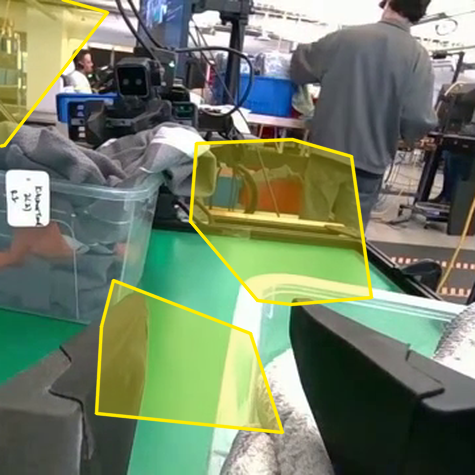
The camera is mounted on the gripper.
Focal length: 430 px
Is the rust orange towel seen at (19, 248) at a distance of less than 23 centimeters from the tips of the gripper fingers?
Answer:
nope
